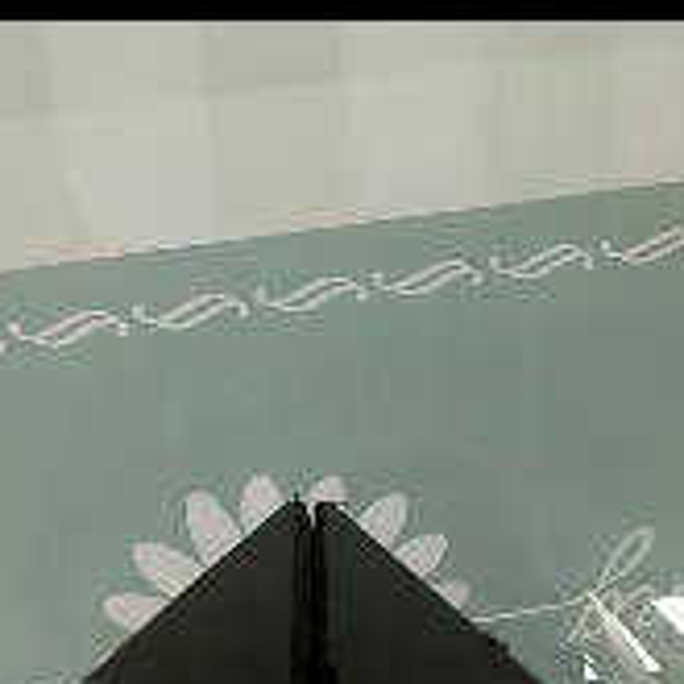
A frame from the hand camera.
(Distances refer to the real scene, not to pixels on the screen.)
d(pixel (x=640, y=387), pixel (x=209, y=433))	5.4 inches
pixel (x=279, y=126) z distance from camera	11.3 inches
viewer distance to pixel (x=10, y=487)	11.6 inches
